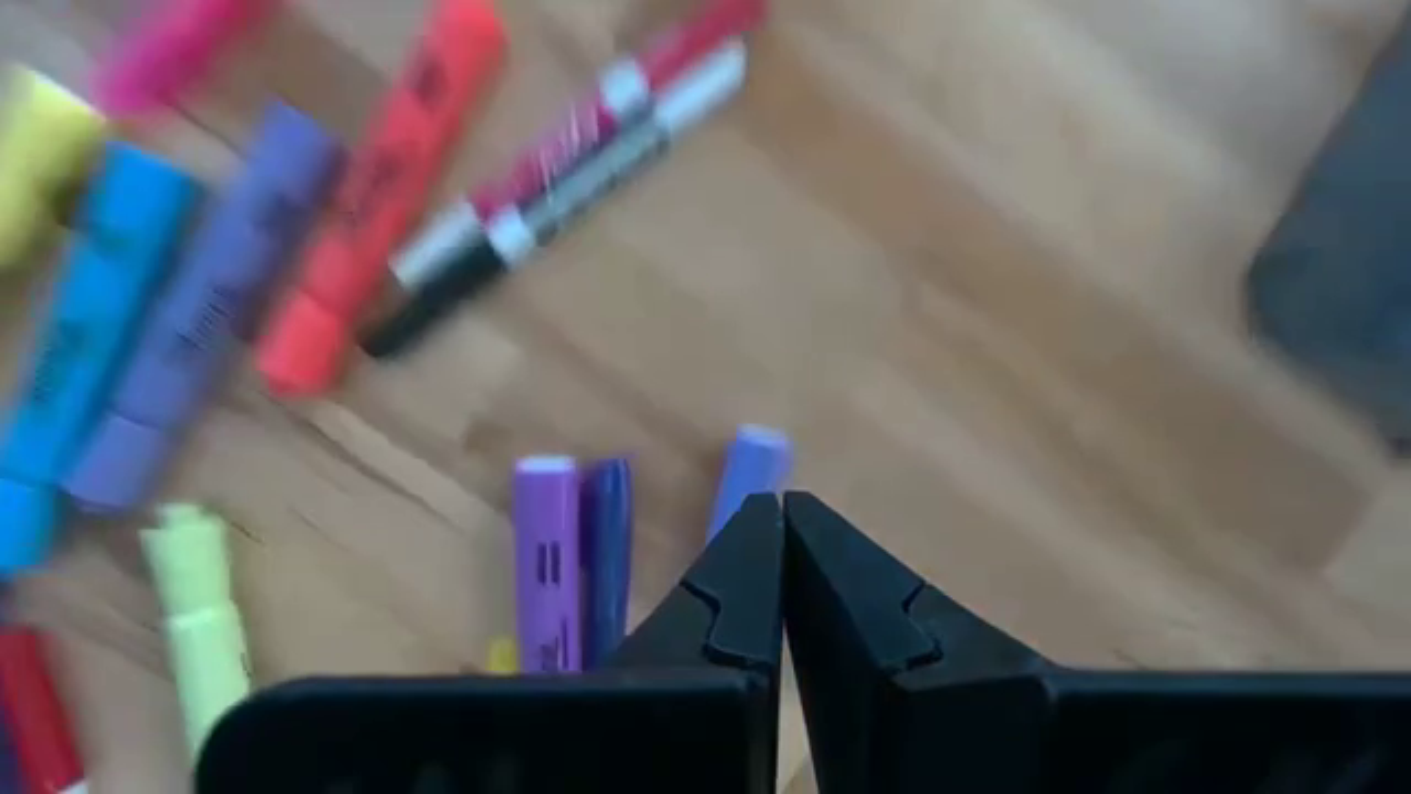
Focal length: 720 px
The span of the purple marker at 256,221 along its longest direction is 11.9 cm.
The depth at the purple marker at 256,221 is 19.0 cm.
The Euclidean distance from the purple highlighter at 761,451 to the purple marker at 256,221 measures 15.1 cm.
The depth at the purple highlighter at 761,451 is 20.6 cm.
